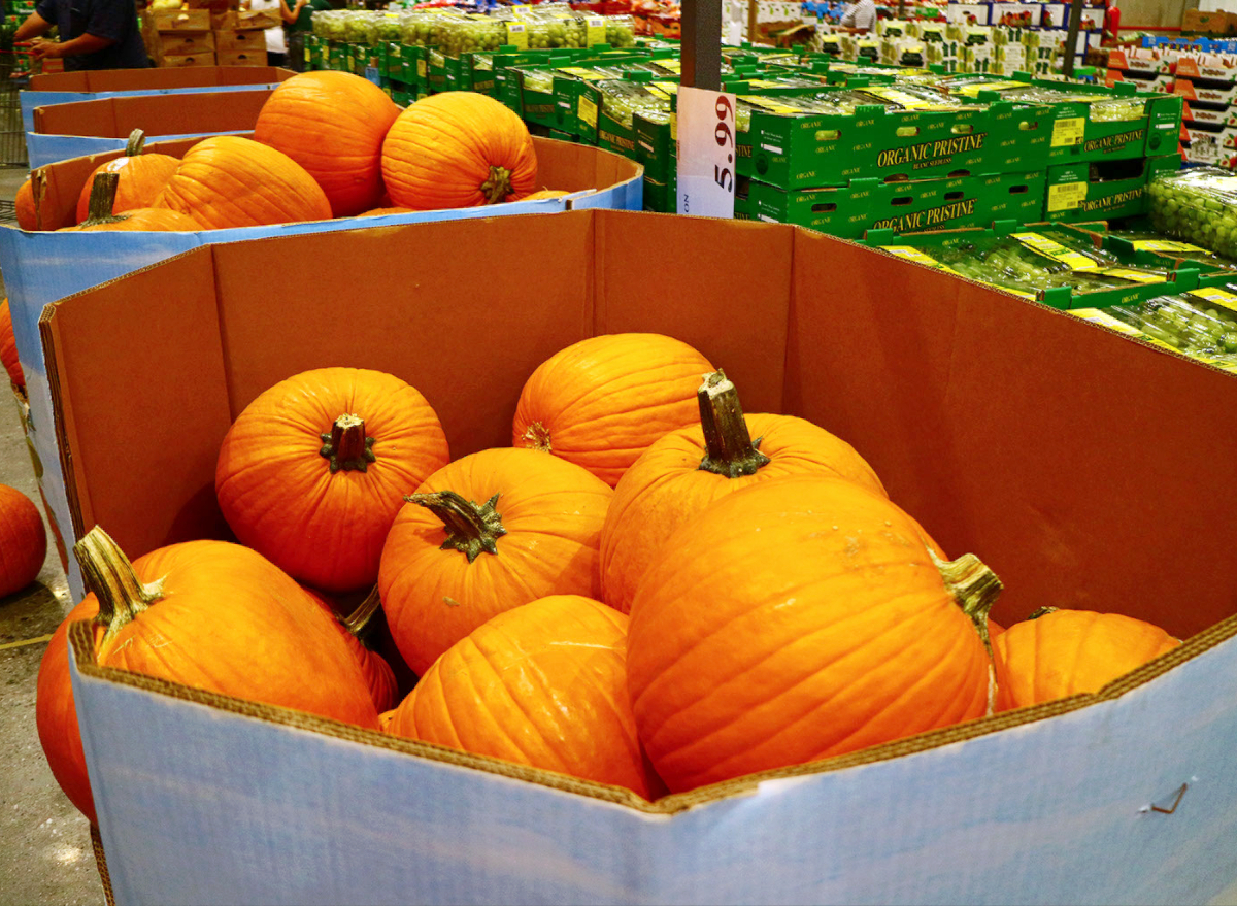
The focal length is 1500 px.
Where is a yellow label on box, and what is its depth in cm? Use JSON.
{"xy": [1057, 252], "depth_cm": 283.7}
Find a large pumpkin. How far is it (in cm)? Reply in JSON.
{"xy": [802, 632], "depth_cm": 155.4}
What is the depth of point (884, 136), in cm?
283.2
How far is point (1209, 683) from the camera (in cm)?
137.5
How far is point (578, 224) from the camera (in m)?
2.444
